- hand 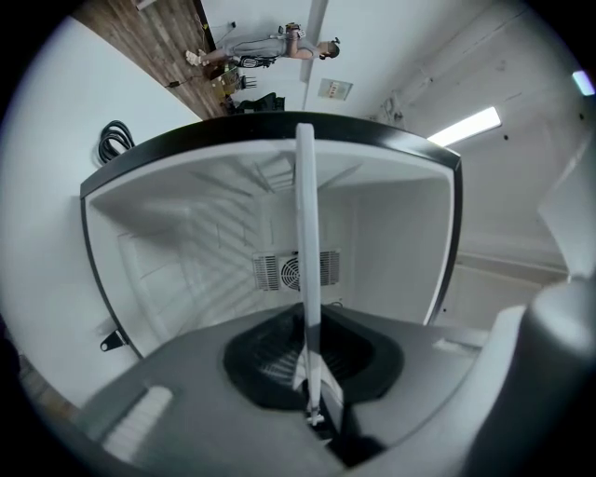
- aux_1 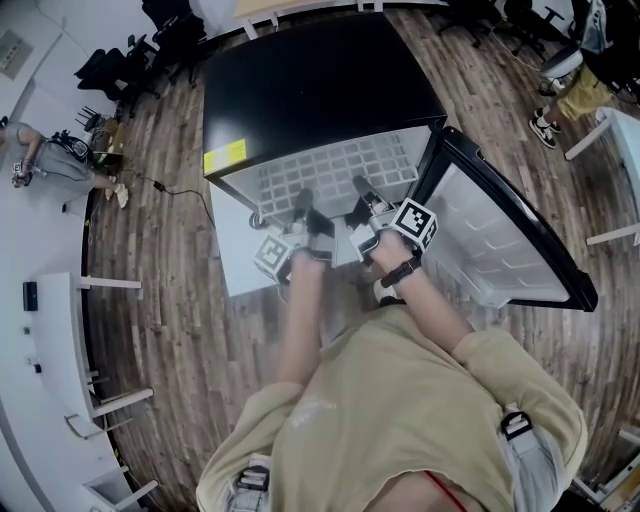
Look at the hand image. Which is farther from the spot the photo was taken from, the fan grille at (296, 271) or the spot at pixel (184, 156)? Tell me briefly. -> The fan grille at (296, 271) is deeper.
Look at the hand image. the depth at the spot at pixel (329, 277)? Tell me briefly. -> Looks like 341 mm.
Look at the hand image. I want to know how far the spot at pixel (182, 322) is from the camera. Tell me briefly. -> Estimated at 215 mm.
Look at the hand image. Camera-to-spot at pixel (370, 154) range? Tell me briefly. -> 104 mm from the camera.
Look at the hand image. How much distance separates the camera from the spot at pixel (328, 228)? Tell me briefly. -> It's roughly 316 mm from the lens.
